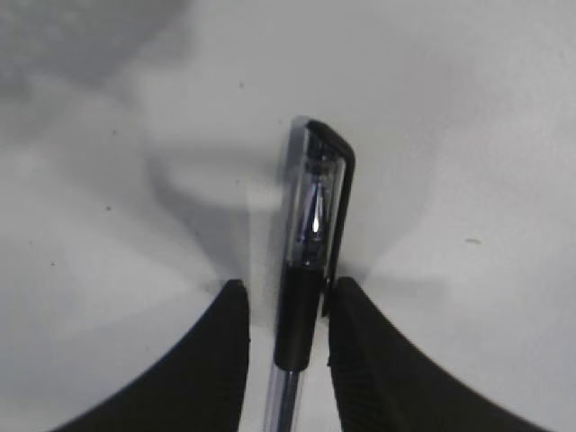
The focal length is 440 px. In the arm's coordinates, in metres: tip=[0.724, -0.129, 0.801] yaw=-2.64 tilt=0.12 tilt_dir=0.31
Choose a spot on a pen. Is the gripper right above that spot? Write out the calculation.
Pen: pixel (306, 298)
Where the gripper would land: (285, 291)
Error right in the picture ≈ 0.006 m
Error up in the picture ≈ 0.000 m
Picture right, in the arm's axes = (cos(yaw), sin(yaw)) = (cos(-2.64), sin(-2.64)) = (-0.877, -0.481)
Picture up, in the arm's axes = (-sin(yaw), cos(yaw)) = (0.481, -0.877)
Move = error right × picture right + error up × picture up = 0.006 × (-0.877, -0.481) + 0.000 × (0.481, -0.877) = (-0.005, -0.003) m
Goal = tip + move = (0.724, -0.129) + (-0.005, -0.003) = (0.719, -0.132) m
Distance to move = √((-0.005)² + (-0.003)²) = 0.006 m
Lined up (within 0.02 m)? 0.006 < 0.02, so yes
